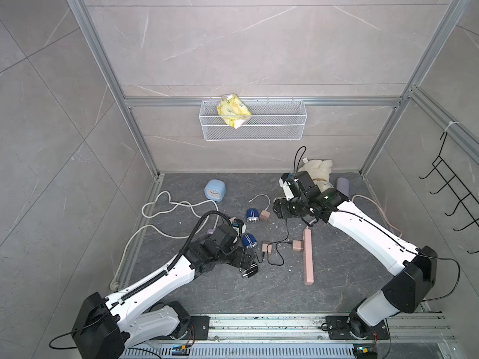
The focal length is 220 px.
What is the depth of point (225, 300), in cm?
81.7
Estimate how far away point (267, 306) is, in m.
0.80
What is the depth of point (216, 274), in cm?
87.3
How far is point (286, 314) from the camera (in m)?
0.79
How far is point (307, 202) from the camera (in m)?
0.58
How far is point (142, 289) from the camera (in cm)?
45.2
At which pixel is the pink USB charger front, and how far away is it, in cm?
(264, 214), 102.5 cm
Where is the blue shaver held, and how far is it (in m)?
(253, 215), 1.013 m
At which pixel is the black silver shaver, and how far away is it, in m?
(254, 268), 0.858 m
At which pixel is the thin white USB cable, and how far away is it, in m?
(251, 200), 1.092 m
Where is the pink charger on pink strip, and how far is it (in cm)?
(298, 245), 92.7 cm
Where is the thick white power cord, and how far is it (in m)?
(163, 233), 0.969 m
